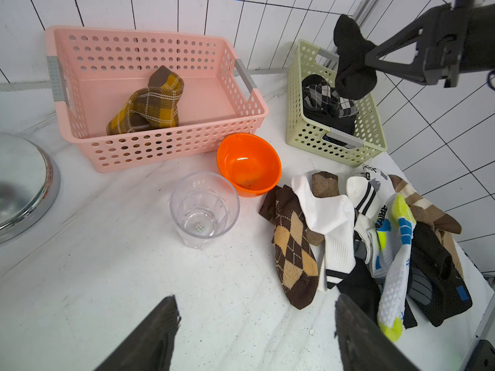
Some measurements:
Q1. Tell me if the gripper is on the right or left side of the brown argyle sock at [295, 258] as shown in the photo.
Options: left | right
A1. left

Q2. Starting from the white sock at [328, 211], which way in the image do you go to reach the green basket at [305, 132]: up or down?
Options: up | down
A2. up

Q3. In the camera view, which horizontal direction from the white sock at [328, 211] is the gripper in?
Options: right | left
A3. left

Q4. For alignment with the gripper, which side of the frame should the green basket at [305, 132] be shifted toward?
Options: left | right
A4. left

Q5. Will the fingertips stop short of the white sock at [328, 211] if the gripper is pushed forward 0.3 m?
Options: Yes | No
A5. No

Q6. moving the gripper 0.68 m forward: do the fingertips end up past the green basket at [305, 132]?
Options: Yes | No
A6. Yes

